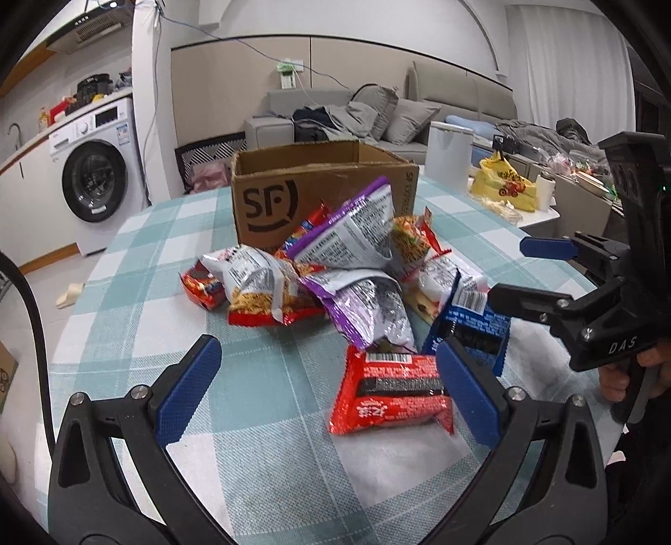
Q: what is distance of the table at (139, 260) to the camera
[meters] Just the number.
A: 0.358
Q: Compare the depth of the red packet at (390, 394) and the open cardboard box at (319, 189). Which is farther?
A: open cardboard box
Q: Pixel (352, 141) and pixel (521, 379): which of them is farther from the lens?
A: pixel (352, 141)
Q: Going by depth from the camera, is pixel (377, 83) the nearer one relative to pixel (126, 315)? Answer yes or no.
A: no
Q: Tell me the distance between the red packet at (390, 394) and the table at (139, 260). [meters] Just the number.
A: 0.432
